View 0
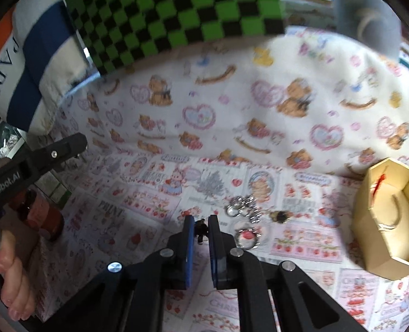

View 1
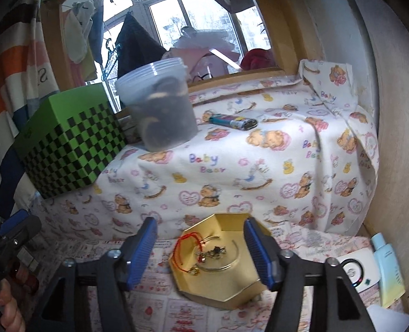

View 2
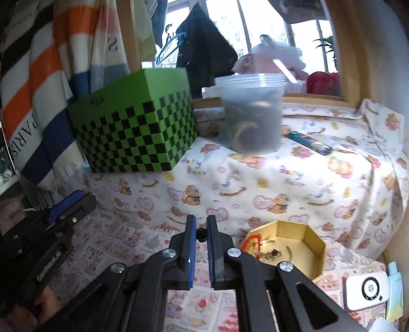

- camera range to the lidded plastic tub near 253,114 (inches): 7.5
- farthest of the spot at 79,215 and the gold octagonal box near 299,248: gold octagonal box near 299,248
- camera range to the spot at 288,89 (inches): 12.5
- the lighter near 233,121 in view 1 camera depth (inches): 7.8
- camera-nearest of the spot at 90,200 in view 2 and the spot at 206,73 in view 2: spot at 90,200 in view 2
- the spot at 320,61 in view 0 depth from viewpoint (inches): 3.4
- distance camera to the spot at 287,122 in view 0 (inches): 5.5
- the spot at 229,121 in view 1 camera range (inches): 8.0
